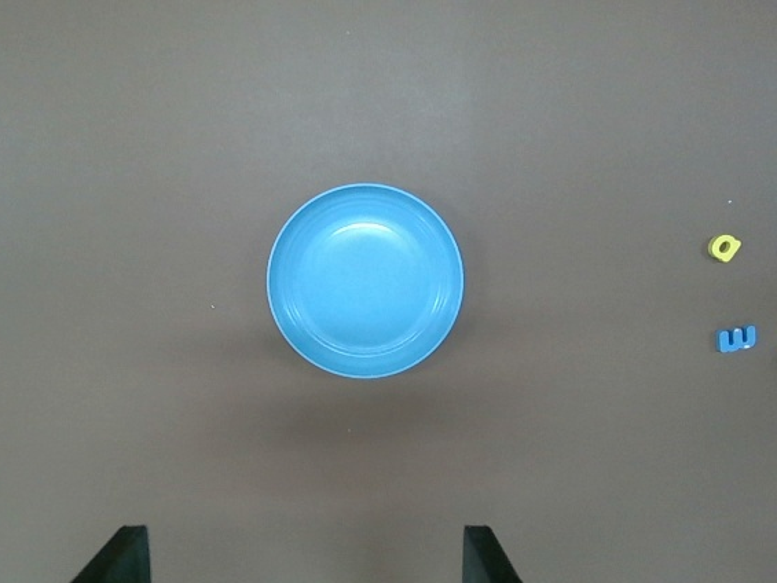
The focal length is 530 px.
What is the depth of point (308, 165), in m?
0.53
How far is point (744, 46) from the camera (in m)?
0.49
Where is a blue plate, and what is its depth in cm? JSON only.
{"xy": [366, 261], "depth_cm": 54.9}
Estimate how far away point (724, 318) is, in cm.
55.6
